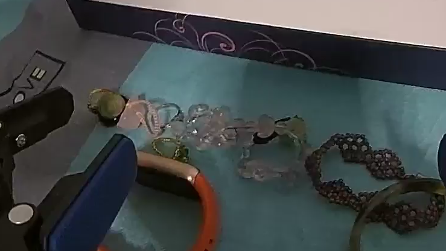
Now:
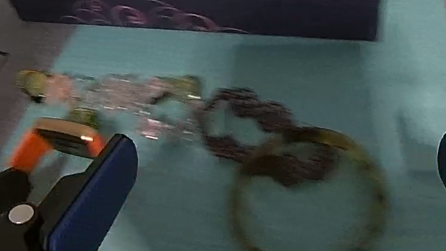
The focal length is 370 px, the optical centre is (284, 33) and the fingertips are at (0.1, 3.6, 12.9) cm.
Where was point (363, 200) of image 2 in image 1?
out of view
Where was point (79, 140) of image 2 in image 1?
[183, 180]
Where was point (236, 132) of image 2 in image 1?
[346, 177]
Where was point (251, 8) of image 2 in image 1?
[354, 51]
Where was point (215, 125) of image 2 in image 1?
[325, 169]
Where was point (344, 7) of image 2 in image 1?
out of view
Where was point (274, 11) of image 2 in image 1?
[383, 58]
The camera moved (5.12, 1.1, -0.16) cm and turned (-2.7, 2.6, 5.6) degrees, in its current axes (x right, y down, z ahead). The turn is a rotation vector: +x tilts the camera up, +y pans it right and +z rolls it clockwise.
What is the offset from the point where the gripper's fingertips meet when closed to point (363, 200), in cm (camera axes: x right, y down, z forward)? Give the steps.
Same point in image 1: out of view, so can't triangulate
Depth ≈ 13.7 cm
Right of the camera ≈ 3.2 cm
Down from the camera ≈ 6.8 cm
Offset = (right, down, depth) − fingertips = (3.2, 6.8, 13.7) − (0.1, 3.6, 12.9) = (3.1, 3.2, 0.8) cm
Would the fingertips close on that exact spot? no
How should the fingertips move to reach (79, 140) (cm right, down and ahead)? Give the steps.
Same point in image 1: (183, 180)
Lens distortion: too large to triangulate
Depth ≈ 15.2 cm
Right of the camera ≈ -9.8 cm
Down from the camera ≈ 5.1 cm
Offset = (right, down, depth) − fingertips = (-9.8, 5.1, 15.2) − (0.1, 3.6, 12.9) = (-9.9, 1.5, 2.3) cm
Would the fingertips close on that exact spot? no
